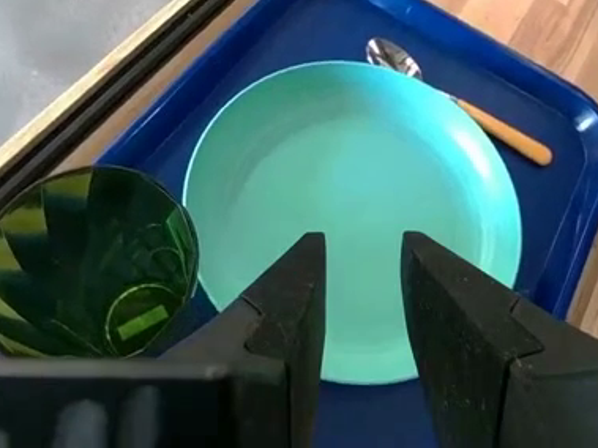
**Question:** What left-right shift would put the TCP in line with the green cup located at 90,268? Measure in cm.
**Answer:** left 14.2

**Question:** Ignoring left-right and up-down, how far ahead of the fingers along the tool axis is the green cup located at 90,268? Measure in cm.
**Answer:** 15.5

